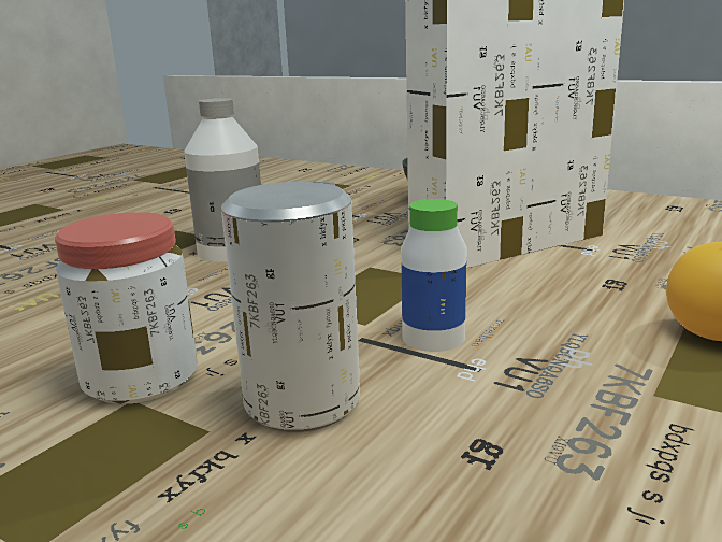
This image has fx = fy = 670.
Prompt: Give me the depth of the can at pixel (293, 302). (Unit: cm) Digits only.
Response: 32.5

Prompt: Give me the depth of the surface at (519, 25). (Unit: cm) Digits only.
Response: 53.0

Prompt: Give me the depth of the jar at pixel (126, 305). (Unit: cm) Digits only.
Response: 36.3

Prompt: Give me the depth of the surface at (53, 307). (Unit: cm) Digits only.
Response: 53.2

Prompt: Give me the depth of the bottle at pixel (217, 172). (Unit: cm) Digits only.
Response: 58.9

